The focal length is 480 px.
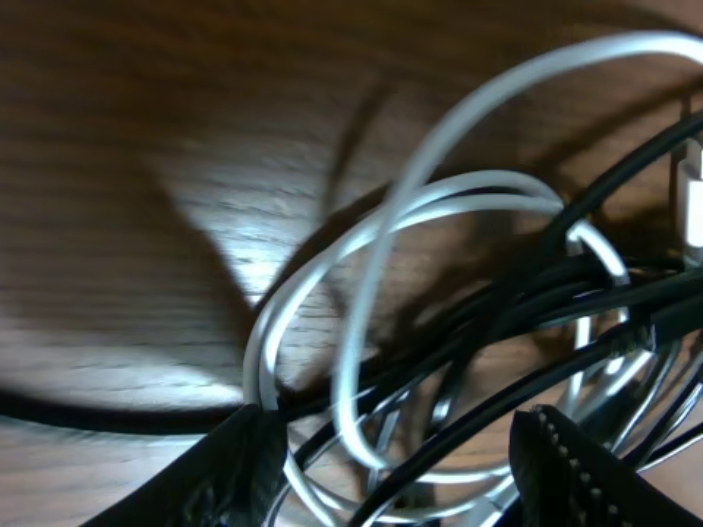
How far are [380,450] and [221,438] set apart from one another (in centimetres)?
4.8

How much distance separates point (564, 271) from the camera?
0.098m

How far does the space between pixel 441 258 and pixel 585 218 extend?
0.101 ft

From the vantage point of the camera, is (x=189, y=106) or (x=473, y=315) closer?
(x=189, y=106)

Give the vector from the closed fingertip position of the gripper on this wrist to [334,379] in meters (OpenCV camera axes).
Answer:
(-0.013, -0.009, 0.006)

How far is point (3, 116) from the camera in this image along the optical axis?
0.214ft

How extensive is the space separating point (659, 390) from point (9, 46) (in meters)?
0.179

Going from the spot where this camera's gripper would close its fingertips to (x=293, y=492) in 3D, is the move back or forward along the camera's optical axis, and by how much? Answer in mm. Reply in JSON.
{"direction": "forward", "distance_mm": 31}

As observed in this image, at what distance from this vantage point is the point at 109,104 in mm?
67

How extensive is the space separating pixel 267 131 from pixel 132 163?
20 millimetres

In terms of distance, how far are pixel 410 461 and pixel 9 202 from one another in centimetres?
9.4

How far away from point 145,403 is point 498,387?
0.086 m

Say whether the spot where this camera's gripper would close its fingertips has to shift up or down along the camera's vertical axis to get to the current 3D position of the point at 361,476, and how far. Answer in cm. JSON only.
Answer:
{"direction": "down", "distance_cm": 2.5}

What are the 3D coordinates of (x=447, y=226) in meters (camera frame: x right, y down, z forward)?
(0.019, -0.007, 0.092)

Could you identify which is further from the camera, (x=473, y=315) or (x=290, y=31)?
(x=473, y=315)

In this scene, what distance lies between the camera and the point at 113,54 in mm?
64

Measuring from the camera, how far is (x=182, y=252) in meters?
0.082

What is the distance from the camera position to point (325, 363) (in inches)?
4.12

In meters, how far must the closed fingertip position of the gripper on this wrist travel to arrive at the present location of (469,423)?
0.025

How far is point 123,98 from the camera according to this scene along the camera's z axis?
0.067 meters

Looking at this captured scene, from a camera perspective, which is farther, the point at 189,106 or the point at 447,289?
the point at 447,289

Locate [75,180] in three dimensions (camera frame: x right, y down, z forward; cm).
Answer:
(-3.9, -1.2, 7.2)

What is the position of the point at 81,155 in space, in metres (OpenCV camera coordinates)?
(-0.037, -0.015, 0.070)

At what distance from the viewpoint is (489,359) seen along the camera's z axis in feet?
0.388

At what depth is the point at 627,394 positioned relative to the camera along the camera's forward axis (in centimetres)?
14.0
